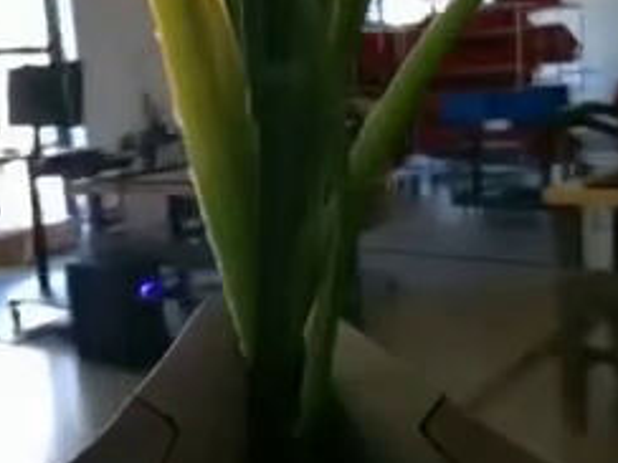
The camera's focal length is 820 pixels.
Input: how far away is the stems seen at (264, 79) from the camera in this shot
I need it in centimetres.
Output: 8.4
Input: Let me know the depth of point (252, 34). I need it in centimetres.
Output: 8.4
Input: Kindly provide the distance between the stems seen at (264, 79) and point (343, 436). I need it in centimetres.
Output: 3.6
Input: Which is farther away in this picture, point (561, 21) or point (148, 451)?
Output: point (561, 21)
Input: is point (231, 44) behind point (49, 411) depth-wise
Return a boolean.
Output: false
